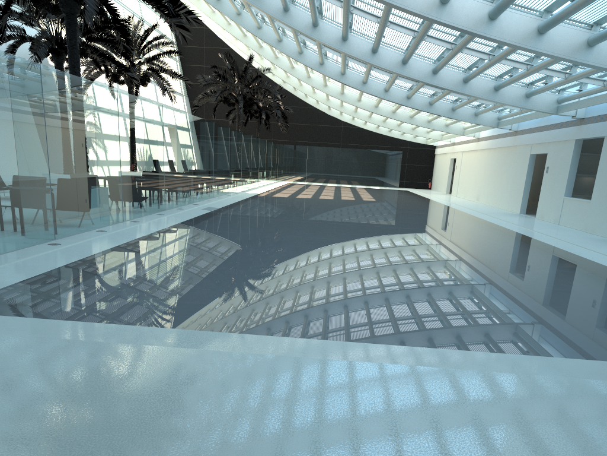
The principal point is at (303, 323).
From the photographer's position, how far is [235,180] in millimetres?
23195

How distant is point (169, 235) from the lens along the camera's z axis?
33.1 ft

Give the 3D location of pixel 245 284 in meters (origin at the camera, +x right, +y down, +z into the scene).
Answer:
(-0.73, -0.50, 6.50)

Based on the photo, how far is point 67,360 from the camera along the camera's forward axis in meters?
3.75

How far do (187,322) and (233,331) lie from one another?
491mm

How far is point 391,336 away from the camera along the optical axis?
15.9 ft

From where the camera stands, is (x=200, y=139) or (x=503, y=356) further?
(x=200, y=139)

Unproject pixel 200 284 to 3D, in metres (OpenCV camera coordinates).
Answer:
(-1.27, -0.49, 6.36)

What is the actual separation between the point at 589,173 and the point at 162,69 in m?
17.2

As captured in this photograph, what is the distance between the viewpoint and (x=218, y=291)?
6105 millimetres

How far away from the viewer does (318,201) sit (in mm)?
21338

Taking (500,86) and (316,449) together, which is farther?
(500,86)

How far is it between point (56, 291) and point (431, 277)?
500 cm

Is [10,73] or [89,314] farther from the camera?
[10,73]

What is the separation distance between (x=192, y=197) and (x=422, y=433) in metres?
15.0

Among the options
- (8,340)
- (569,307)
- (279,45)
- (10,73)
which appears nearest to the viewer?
(8,340)

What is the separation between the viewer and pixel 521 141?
20.8m

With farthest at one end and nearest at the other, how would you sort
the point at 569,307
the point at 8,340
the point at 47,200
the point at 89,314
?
1. the point at 47,200
2. the point at 569,307
3. the point at 89,314
4. the point at 8,340

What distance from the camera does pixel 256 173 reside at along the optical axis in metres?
29.3

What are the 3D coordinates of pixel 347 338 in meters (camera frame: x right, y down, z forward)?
(0.40, 0.13, 4.72)

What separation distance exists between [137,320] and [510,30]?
9.12 m

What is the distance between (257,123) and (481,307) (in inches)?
1340

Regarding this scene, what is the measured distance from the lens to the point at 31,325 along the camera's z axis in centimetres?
454
